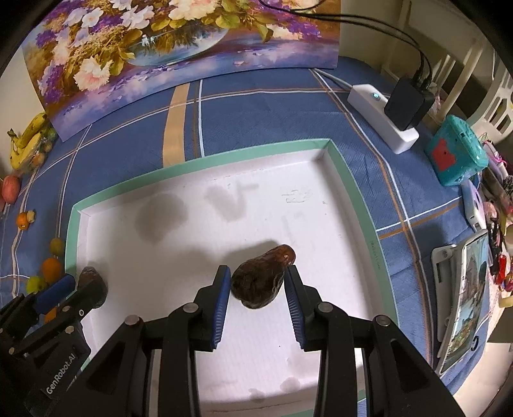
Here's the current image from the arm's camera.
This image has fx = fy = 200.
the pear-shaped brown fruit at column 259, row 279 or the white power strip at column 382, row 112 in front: the pear-shaped brown fruit
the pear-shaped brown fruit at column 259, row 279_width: 3.0 cm
